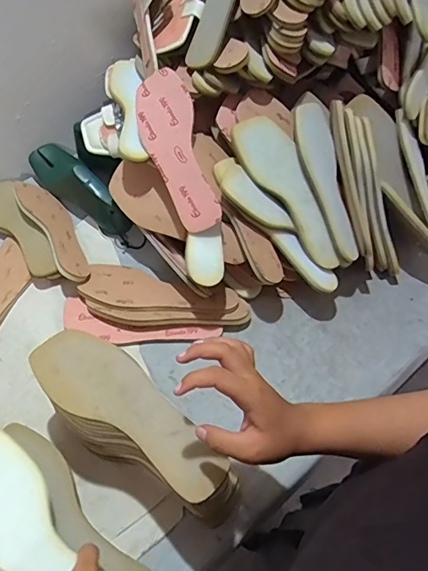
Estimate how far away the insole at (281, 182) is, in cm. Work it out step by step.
Edges: (234, 125), (339, 263)
Physical span ≈ 25.3 cm
Apparent span = √((339 − 234)² + (263 − 125)²) = 173 px
Focal length ≈ 440 px
Distance = focal length × physical span ÷ apparent span = 440 × 25.3 ÷ 173 = 64.3 cm
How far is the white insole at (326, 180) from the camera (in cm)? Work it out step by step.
Edges: (307, 93), (344, 261)
Physical span ≈ 25.4 cm
Apparent span = √((344 − 307)² + (261 − 93)²) = 172 px
Distance = focal length × physical span ÷ apparent span = 440 × 25.4 ÷ 172 = 65.0 cm
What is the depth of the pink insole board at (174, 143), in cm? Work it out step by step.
Edges: (154, 72), (196, 234)
Physical span ≈ 23.7 cm
Apparent span = √((196 − 154)² + (234 − 72)²) = 167 px
Distance = focal length × physical span ÷ apparent span = 440 × 23.7 ÷ 167 = 62.4 cm
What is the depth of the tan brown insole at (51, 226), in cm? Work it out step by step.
Edges: (24, 182), (85, 281)
Physical span ≈ 19.4 cm
Apparent span = √((85 − 24)² + (281 − 182)²) = 116 px
Distance = focal length × physical span ÷ apparent span = 440 × 19.4 ÷ 116 = 73.6 cm
